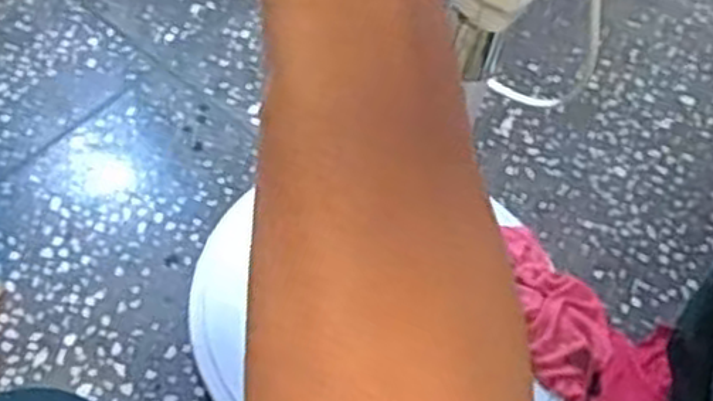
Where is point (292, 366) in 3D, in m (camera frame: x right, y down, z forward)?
(-0.016, 0.042, 0.240)

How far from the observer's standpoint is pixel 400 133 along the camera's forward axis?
0.792ft

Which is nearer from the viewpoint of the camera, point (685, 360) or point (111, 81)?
point (685, 360)

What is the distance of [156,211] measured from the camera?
0.918 metres

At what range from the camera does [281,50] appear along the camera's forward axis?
0.763 ft

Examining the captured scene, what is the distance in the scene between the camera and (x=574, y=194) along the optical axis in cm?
100.3

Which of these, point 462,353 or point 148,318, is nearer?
point 462,353

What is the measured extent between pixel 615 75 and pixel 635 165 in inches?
4.74

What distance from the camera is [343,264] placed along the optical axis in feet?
0.777

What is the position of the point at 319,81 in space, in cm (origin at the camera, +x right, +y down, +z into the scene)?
(-0.9, -2.9, 23.3)

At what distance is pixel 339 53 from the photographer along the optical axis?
23.2cm

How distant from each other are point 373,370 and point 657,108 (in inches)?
36.12

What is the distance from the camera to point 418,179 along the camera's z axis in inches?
9.65

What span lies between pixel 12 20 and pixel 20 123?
14.1 centimetres

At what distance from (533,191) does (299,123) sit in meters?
0.787

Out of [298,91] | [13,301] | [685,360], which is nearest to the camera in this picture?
[298,91]

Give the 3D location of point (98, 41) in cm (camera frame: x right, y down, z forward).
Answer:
(-28.0, -17.3, 102.2)

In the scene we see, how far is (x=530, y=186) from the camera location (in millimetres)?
1001

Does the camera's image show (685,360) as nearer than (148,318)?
Yes

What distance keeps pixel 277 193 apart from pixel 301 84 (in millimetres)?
28

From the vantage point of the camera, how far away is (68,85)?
3.228 ft

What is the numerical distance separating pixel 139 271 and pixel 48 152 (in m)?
0.167

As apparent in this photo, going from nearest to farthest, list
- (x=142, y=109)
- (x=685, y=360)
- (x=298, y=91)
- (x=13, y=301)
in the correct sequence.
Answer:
(x=298, y=91)
(x=685, y=360)
(x=13, y=301)
(x=142, y=109)
